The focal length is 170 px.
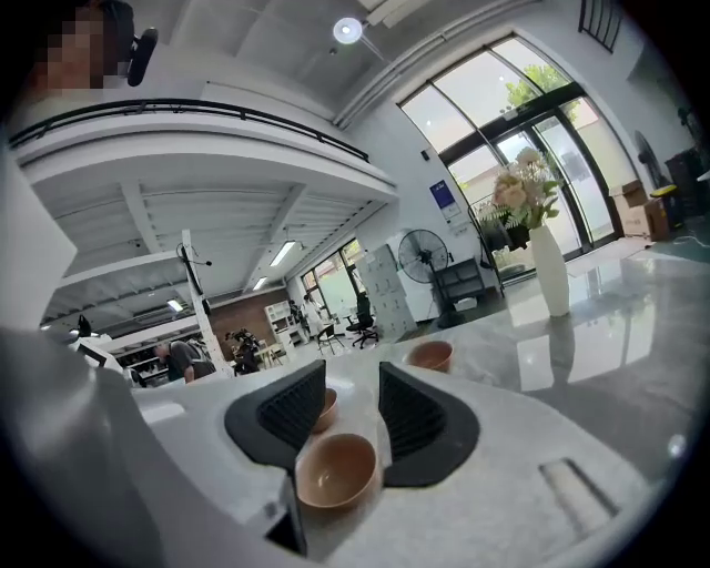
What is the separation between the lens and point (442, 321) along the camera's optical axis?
233.1 centimetres

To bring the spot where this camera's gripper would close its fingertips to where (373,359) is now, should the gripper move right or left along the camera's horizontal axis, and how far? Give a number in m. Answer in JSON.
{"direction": "right", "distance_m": 0.083}

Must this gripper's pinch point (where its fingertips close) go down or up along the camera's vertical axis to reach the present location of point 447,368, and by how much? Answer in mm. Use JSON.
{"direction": "down", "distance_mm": 129}

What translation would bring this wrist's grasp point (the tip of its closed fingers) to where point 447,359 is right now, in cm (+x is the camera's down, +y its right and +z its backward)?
(10.4, 19.8, -18.0)

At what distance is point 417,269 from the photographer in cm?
270.1

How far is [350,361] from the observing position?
0.599 meters

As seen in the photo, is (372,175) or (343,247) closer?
(372,175)

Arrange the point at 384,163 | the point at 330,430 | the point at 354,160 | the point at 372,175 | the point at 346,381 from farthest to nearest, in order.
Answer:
the point at 384,163 > the point at 372,175 > the point at 354,160 > the point at 346,381 > the point at 330,430

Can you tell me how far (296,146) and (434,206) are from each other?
2426 mm

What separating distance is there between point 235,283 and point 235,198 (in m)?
3.891

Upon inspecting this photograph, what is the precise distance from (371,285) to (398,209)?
5.532 ft

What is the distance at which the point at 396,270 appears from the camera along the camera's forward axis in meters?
3.058

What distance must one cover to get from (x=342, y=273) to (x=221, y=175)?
389.8 cm

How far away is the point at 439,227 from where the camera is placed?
273.6 cm

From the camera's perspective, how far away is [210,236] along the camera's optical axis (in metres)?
2.246

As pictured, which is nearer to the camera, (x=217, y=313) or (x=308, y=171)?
(x=308, y=171)

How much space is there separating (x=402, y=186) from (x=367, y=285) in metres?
2.165

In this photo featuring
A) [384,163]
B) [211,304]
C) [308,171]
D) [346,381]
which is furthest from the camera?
[211,304]

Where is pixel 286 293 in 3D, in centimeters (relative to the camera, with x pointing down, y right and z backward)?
(44.7, -216.8, -547.0)

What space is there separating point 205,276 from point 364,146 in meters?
4.950

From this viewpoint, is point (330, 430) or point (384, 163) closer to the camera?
point (330, 430)

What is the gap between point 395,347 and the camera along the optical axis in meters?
0.557

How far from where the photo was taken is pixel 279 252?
10.826 feet

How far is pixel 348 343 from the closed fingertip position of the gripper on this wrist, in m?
4.297

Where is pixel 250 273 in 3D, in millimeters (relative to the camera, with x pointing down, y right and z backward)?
(-187, -2775, -4234)

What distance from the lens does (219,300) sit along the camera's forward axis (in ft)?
15.257

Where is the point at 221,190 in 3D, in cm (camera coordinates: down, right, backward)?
(-107.9, -155.0, -157.4)
